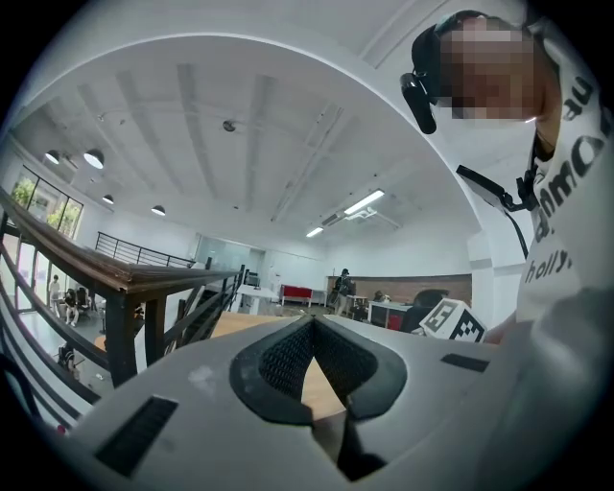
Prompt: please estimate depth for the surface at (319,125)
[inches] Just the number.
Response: 82.8

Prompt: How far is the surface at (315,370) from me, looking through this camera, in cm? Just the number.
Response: 43.2

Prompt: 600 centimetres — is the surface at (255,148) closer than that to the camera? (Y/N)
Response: Y

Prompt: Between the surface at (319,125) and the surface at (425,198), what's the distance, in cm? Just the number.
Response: 302.5

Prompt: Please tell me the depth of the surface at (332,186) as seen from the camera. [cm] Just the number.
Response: 370.4

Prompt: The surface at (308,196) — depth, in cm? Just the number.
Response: 430.8

